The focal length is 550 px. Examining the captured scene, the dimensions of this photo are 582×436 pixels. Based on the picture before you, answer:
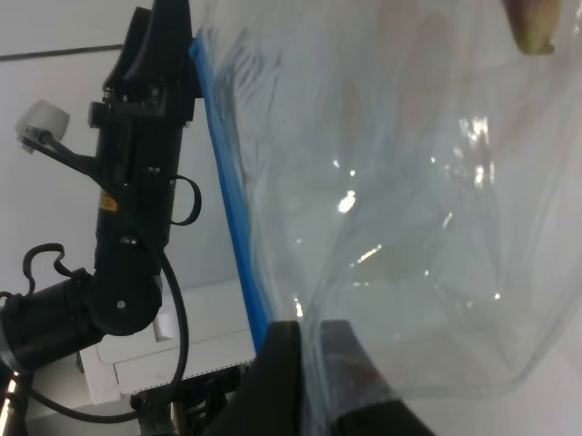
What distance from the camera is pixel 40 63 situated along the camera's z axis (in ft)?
2.23

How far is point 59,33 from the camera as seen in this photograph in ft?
2.19
